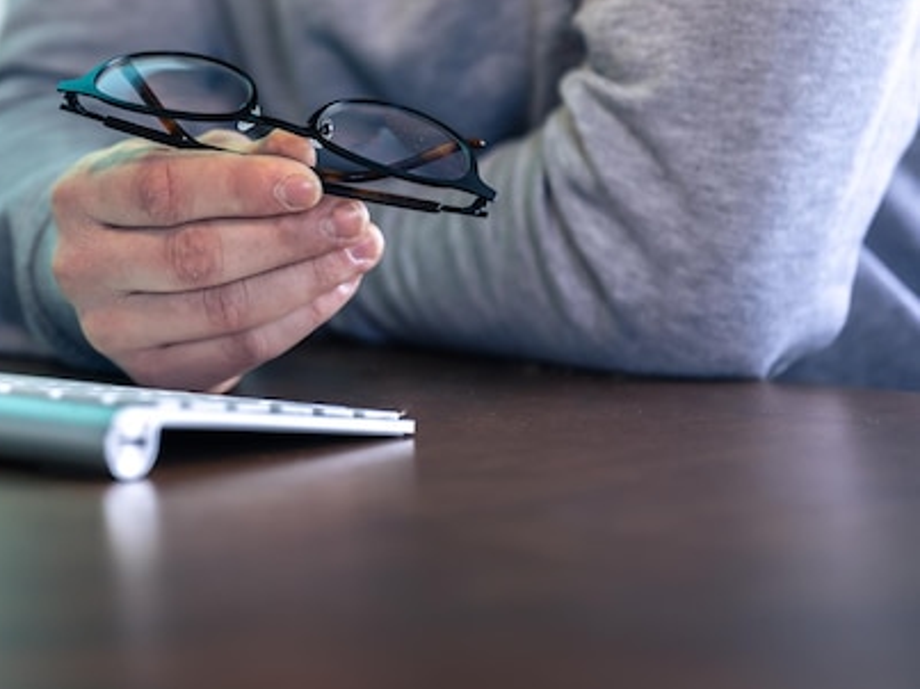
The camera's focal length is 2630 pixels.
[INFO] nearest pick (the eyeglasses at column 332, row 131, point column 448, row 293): the eyeglasses at column 332, row 131
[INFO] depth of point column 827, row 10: 85.4cm
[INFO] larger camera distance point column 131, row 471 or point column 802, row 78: point column 802, row 78
